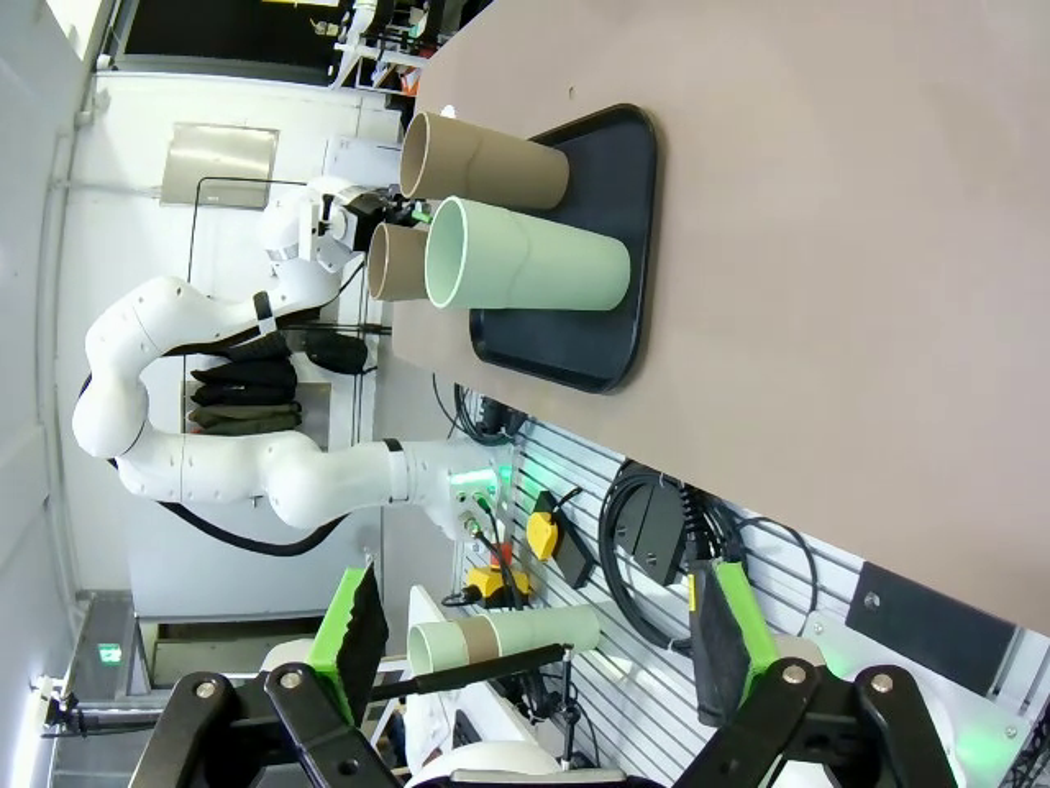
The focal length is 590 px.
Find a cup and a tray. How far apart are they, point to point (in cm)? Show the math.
Cup: at (494, 258), depth ≈ 42.3 cm
Tray: at (584, 352), depth ≈ 55.8 cm
Gap across the image ≈ 9.6 cm
Depth gap = 55.8 - 42.3 = 13.5 cm
Distance = sqrt(gap across the image^2 + depth gap^2) = sqrt(9.6^2 + 13.5^2) = 16.6 cm
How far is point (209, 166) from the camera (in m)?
3.433
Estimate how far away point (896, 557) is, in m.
0.284
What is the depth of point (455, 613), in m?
1.109
